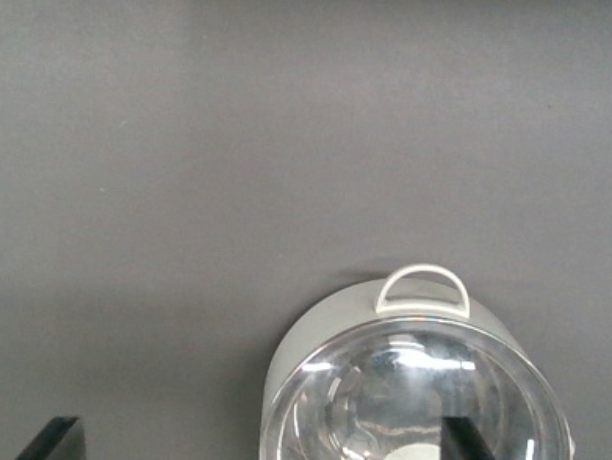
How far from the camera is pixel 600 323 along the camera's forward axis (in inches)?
23.25

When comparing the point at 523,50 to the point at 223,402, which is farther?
the point at 223,402

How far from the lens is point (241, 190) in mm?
573

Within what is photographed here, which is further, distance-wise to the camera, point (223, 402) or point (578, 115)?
point (223, 402)

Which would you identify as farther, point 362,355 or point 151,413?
point 151,413

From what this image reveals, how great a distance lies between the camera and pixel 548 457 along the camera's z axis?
0.49 meters

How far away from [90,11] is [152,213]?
0.20 m

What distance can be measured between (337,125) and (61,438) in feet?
1.51

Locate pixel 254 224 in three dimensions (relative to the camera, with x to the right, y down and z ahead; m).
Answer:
(-0.050, -0.005, 0.577)

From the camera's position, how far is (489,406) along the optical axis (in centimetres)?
53.6

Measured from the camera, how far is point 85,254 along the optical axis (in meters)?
0.58

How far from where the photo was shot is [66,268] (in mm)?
583

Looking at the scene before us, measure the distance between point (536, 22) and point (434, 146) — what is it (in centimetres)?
14.3

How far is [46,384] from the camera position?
0.60 meters

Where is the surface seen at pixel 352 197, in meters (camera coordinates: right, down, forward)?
(0.044, -0.030, 0.574)

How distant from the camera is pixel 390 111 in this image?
22.15 inches

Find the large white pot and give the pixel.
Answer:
[412,449]

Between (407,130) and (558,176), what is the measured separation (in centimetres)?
14.8
